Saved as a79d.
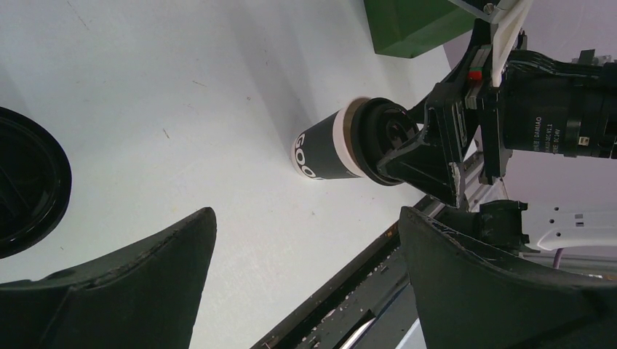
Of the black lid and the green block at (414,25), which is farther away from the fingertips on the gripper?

green block

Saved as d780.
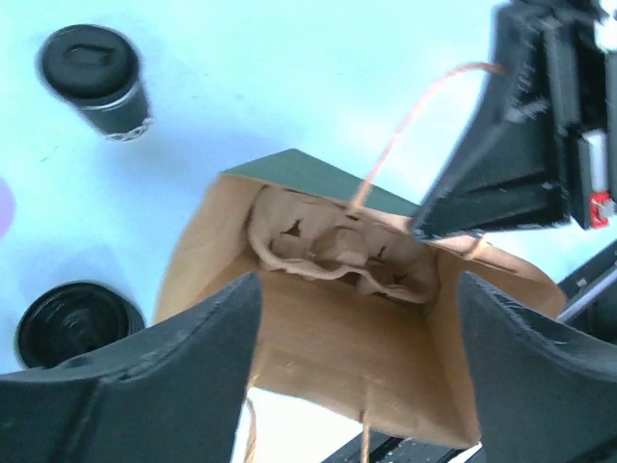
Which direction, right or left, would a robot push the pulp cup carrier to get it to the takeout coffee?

left

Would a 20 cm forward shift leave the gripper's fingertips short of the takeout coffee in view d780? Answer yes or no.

Yes.

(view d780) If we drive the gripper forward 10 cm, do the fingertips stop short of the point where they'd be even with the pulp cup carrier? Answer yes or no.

Yes.

